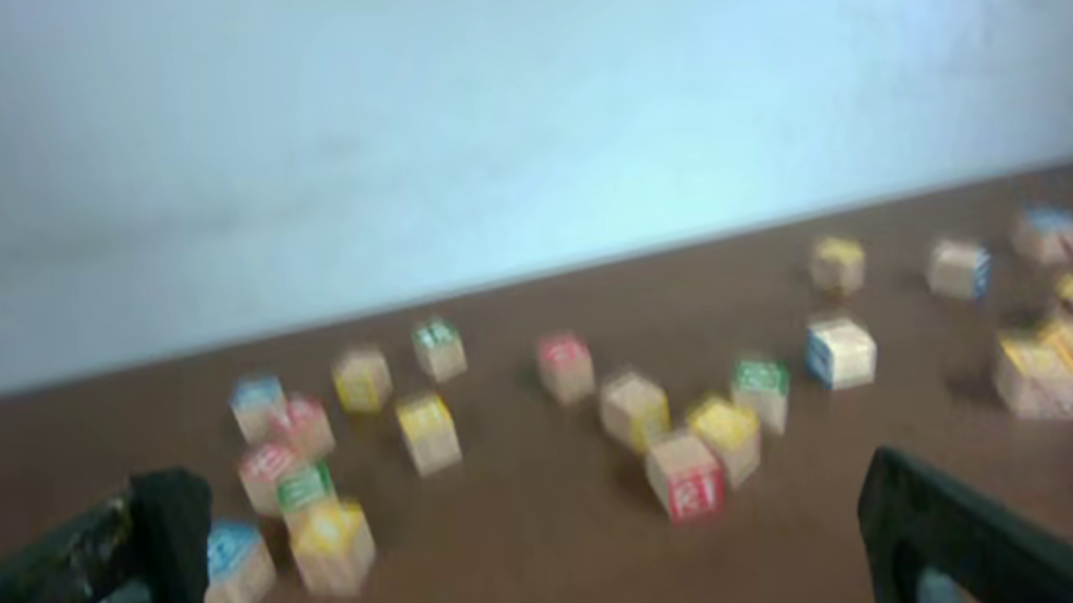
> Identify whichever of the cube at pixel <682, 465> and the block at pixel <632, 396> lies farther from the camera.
The block
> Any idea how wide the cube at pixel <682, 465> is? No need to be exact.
4 cm
